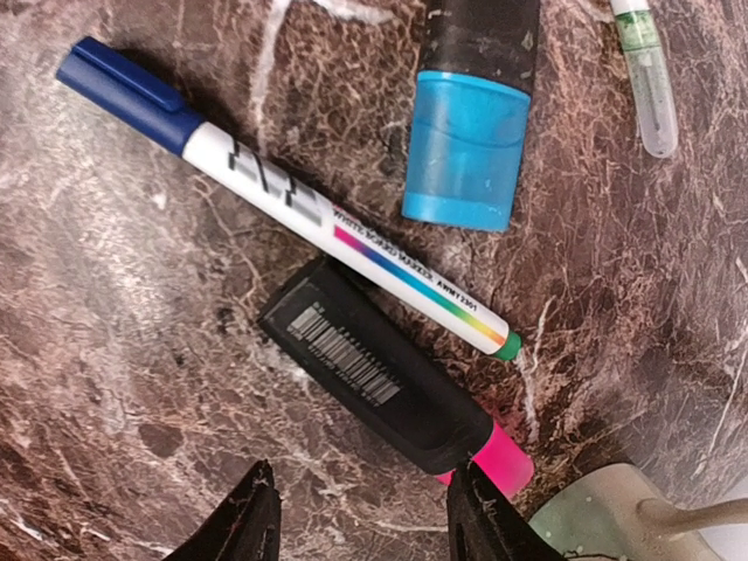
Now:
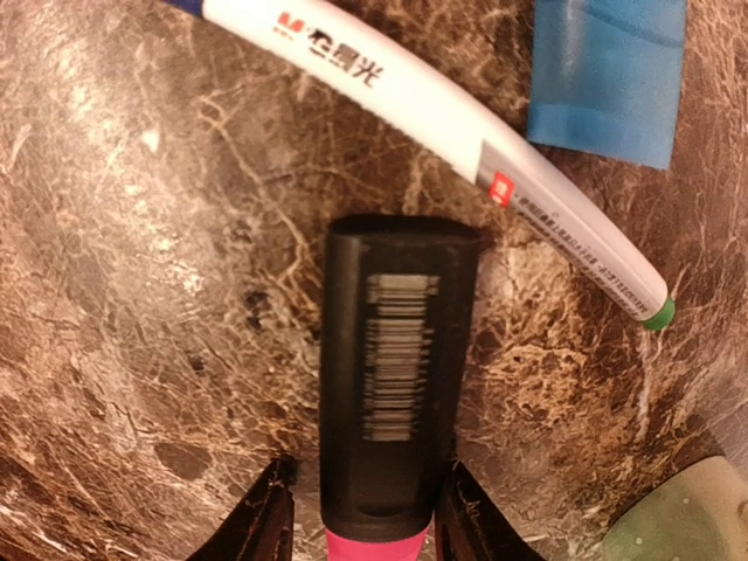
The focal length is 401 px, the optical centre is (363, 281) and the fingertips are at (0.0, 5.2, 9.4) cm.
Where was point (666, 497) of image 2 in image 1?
[571, 496]
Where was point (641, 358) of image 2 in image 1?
[519, 369]
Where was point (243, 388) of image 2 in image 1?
[211, 379]
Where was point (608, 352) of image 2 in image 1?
[487, 363]
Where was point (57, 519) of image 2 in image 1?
[39, 504]
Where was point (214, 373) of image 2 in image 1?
[191, 366]
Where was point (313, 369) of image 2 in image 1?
[262, 366]
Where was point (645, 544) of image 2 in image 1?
[553, 536]
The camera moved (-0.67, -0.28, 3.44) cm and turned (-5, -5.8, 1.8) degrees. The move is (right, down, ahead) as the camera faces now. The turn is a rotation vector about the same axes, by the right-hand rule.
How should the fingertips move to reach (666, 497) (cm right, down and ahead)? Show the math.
Same point in image 1: (571, 496)
Lens distortion: too large to triangulate
Estimated depth ~ 10.9 cm
Right of the camera ~ 11.8 cm
Down from the camera ~ 8.4 cm
From the fingertips = (right, down, depth) - fingertips = (11.8, 8.4, 10.9) - (0.0, 5.2, 9.4) = (11.8, 3.2, 1.5) cm
Between the fingers? no
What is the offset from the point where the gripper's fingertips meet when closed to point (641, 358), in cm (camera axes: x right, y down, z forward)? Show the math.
Same point in image 1: (519, 369)
Lens distortion: too large to triangulate
Estimated depth ~ 8.3 cm
Right of the camera ~ 7.0 cm
Down from the camera ~ 1.9 cm
From the fingertips = (right, down, depth) - fingertips = (7.0, 1.9, 8.3) - (0.0, 5.2, 9.4) = (7.0, -3.3, -1.1) cm
Between the fingers? no
